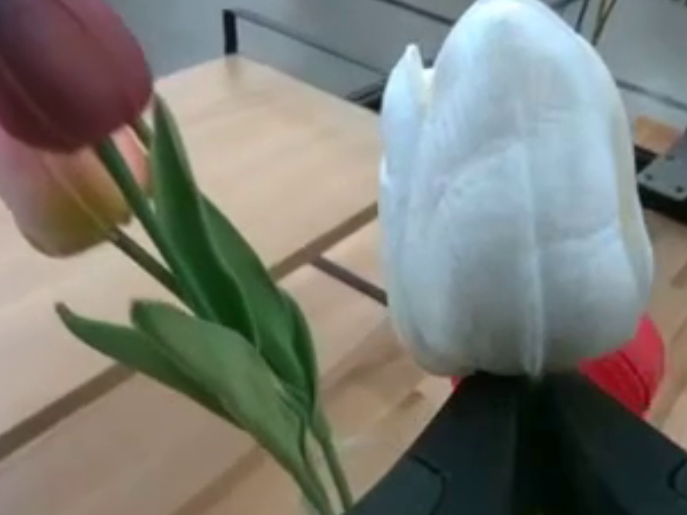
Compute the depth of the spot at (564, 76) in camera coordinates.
9.1 centimetres
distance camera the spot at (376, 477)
45.6 centimetres
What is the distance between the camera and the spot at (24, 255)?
36.9 centimetres
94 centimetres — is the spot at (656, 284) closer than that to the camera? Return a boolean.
true
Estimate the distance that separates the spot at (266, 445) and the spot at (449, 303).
14.4 centimetres
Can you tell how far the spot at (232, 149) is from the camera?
46.6 centimetres
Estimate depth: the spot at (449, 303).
9.4 centimetres
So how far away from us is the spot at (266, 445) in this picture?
22.4 centimetres
